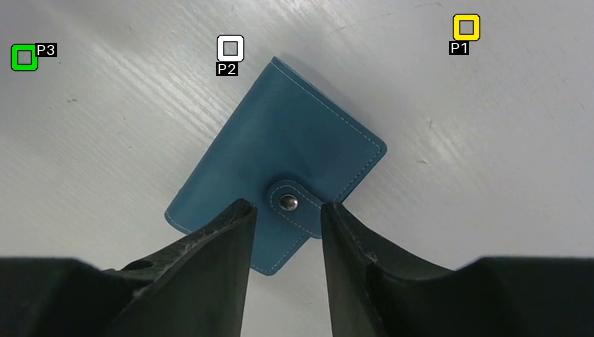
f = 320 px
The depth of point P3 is 0.16 m.
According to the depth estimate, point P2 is 0.16 m from the camera.
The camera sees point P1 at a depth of 0.16 m.
